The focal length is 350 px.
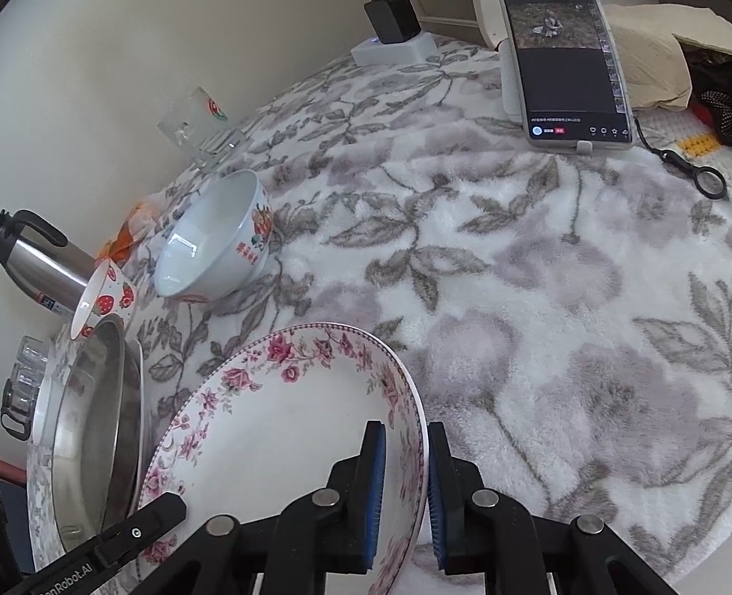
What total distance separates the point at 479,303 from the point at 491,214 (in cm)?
5.9

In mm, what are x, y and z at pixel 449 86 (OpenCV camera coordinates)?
(75, -210, 285)

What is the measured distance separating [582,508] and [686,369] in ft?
0.26

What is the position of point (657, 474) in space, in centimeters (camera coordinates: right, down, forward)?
(11.8, 6.8, 8.8)

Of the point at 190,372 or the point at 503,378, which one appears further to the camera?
the point at 190,372

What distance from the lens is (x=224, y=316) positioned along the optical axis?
0.831ft

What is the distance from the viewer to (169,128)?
0.37m

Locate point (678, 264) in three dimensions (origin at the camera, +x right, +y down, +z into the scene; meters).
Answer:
(0.159, -0.024, 0.123)

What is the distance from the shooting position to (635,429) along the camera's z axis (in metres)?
0.10

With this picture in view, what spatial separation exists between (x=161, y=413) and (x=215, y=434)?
97 millimetres

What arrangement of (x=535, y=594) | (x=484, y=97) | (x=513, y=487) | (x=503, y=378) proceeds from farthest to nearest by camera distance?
(x=484, y=97), (x=503, y=378), (x=513, y=487), (x=535, y=594)

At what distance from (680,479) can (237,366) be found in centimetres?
24.0

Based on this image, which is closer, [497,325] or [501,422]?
[501,422]

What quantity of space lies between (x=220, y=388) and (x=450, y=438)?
14.0 cm

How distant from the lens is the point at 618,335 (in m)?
0.12

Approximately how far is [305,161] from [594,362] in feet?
0.94

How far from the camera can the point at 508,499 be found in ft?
0.22

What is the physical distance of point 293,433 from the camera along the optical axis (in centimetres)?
17.0

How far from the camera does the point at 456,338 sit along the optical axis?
0.526 feet

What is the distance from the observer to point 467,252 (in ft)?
0.59

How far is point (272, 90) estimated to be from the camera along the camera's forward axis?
0.52 metres

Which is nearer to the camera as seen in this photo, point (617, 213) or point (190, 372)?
point (617, 213)

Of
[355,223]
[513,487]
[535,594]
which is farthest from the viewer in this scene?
[355,223]
